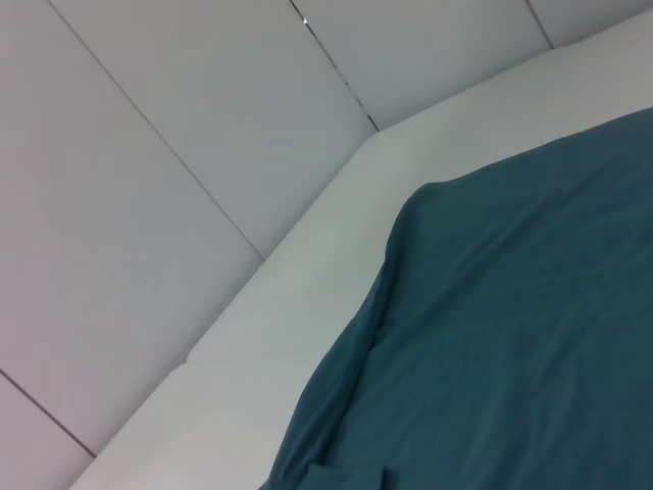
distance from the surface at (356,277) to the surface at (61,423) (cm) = 42.0
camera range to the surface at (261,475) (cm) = 51.5
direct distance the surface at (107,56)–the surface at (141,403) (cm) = 49.0
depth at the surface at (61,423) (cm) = 78.8
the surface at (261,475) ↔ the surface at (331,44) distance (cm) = 83.6
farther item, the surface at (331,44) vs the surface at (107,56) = surface at (331,44)
